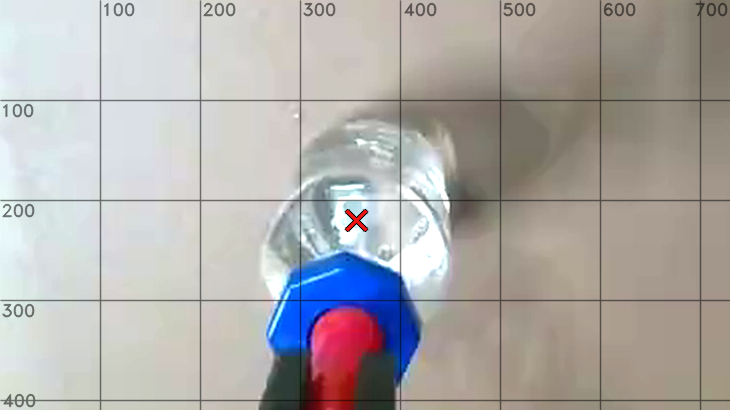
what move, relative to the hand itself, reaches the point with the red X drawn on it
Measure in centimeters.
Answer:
The move is 0.2 cm to the right, 2.1 cm up and 5.9 cm forward.
